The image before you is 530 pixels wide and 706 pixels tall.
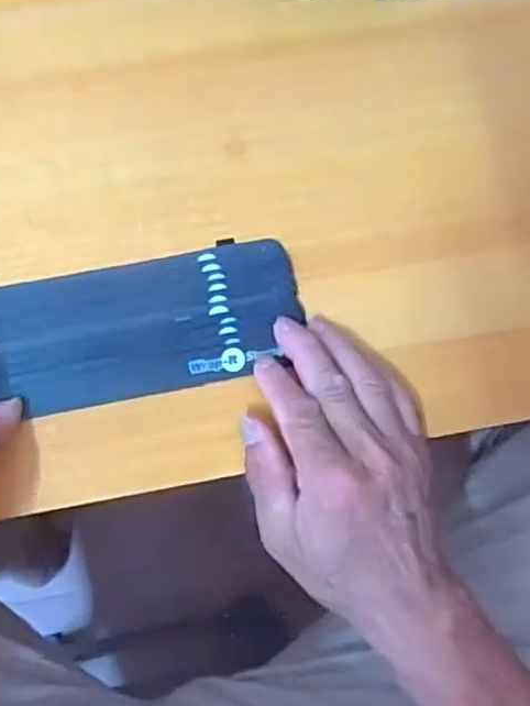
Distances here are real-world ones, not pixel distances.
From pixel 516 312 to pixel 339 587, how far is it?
177 mm

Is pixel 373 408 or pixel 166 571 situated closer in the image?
pixel 373 408

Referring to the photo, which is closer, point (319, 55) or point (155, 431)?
point (155, 431)

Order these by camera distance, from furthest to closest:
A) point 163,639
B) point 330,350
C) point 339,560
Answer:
point 163,639 > point 330,350 > point 339,560

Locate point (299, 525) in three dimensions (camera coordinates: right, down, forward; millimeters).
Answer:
(16, 84, 350)

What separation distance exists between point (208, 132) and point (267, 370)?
0.154 meters

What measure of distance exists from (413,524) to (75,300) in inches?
8.46

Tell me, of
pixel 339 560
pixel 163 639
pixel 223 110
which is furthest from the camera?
pixel 163 639

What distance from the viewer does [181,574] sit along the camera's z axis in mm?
846

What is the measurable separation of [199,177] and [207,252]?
0.163 ft

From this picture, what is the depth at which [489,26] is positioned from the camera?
0.430 m

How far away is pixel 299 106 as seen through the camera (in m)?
0.431

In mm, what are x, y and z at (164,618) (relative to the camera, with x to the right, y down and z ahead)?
(-121, 317, 841)

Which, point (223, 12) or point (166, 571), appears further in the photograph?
point (166, 571)

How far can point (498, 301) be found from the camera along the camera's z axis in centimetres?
40.4

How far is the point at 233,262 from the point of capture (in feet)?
1.311

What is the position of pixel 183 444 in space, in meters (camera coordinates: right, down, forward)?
(-0.046, 0.051, 0.389)

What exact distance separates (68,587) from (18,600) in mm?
58

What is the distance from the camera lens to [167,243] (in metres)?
0.405

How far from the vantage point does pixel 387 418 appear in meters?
0.366

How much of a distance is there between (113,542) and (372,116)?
605mm

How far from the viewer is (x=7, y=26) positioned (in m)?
0.433

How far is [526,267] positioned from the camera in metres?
0.403
